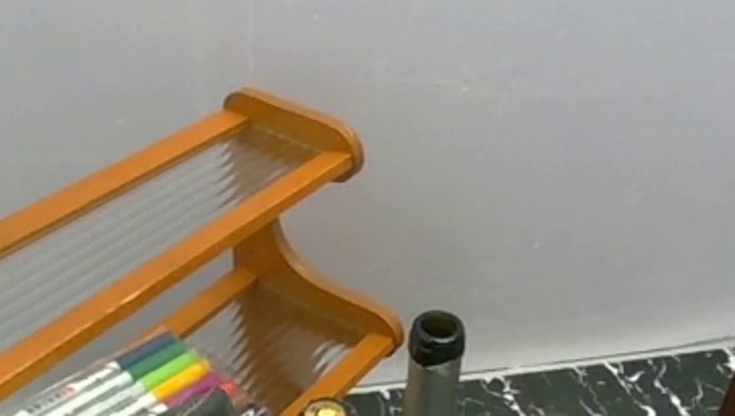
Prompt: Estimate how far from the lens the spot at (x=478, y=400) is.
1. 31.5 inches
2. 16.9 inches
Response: 1.

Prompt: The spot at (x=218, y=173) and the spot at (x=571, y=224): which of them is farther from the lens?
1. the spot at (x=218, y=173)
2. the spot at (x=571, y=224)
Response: 2.

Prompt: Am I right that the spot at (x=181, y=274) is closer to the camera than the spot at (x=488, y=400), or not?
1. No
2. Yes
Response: 2.

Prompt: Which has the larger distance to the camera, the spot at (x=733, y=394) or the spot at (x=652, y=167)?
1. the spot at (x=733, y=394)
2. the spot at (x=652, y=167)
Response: 2.

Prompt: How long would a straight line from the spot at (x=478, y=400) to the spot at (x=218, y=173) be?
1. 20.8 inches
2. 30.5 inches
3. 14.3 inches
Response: 3.

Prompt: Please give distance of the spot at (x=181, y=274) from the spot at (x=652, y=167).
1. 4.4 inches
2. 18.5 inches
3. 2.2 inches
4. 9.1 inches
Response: 2.

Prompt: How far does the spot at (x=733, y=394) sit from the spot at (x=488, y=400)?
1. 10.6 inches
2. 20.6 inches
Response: 1.

